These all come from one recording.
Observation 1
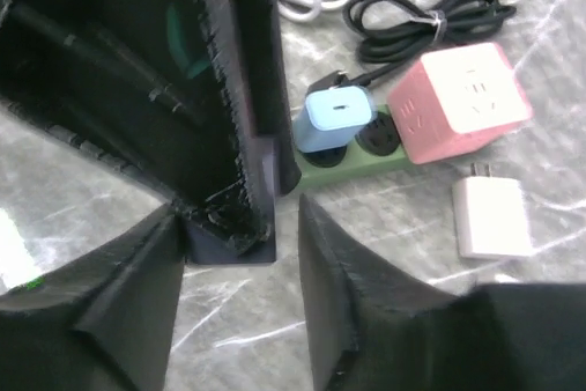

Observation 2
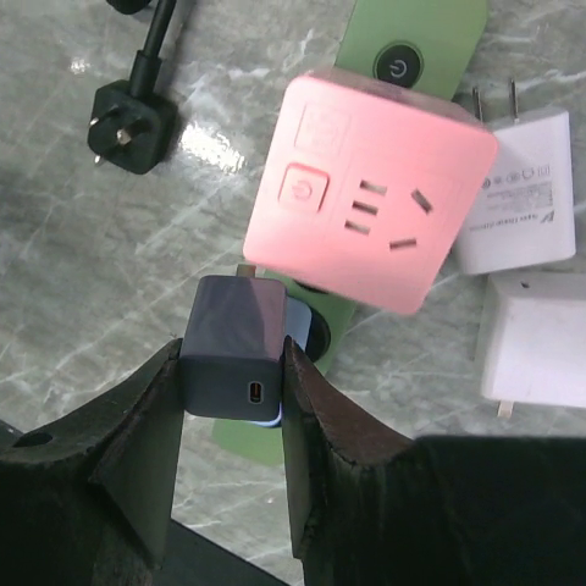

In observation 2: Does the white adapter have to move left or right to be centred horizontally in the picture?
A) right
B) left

B)

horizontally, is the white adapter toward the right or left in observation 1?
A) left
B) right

B)

